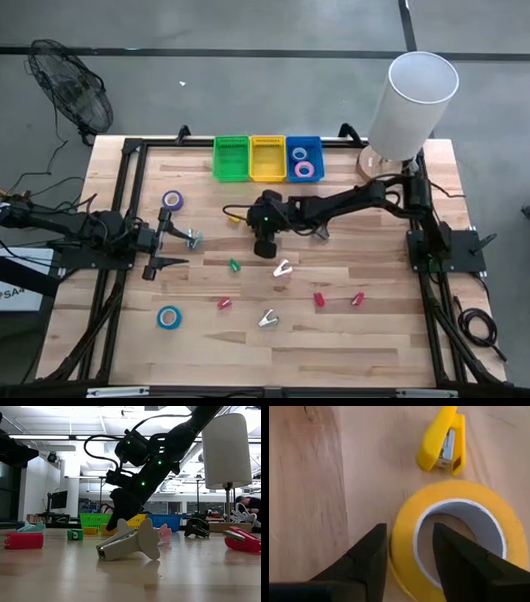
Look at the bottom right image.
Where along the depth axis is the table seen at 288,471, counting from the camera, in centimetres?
~12.4 cm
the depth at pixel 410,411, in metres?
~0.147 m
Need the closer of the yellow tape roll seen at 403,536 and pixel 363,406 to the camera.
the yellow tape roll seen at 403,536
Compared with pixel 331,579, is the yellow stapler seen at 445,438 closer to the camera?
no
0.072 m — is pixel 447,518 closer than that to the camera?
no
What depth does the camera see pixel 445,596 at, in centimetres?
~9.1 cm
